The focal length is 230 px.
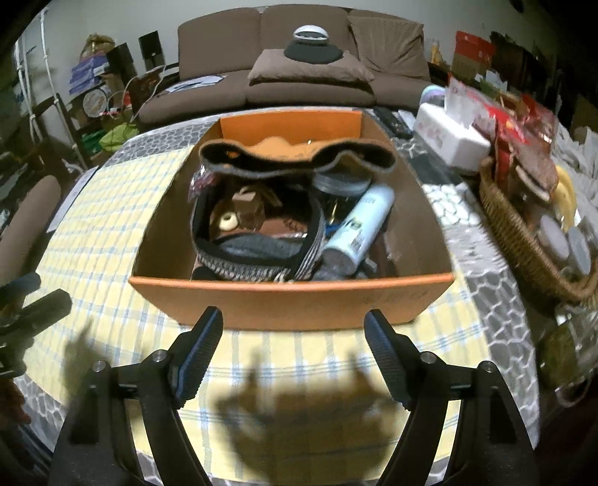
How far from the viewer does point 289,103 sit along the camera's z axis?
0.89m

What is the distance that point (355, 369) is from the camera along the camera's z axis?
17.9 centimetres

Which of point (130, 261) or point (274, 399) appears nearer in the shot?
point (274, 399)

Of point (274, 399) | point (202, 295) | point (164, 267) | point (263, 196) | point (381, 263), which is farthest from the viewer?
point (263, 196)

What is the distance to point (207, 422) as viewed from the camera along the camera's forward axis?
14.8 cm

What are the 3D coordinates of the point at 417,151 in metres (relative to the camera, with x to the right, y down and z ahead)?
(0.256, -0.201, 0.396)

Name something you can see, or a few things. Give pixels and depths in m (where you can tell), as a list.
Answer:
- woven bag (258,258)
- orange cardboard box (292,299): 0.141 m
- round lidded jar (340,181): 0.224 m
- white tissue box (452,138): 0.313 m
- brown sofa (299,71): 0.771 m
- white-blue bottle (359,224): 0.194 m

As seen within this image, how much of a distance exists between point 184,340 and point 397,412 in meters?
0.18

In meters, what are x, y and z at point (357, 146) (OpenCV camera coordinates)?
(0.064, -0.102, 0.208)

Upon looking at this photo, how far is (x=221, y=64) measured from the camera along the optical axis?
3.611 ft

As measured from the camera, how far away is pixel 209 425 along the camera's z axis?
0.481ft

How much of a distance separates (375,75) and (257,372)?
4.641 ft

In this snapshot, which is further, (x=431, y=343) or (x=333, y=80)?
(x=333, y=80)

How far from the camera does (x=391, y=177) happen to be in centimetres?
25.0

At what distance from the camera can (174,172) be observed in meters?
0.37

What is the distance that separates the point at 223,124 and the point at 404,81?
120.6 centimetres

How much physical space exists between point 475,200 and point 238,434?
46.9 centimetres

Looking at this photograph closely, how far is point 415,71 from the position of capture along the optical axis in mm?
1023
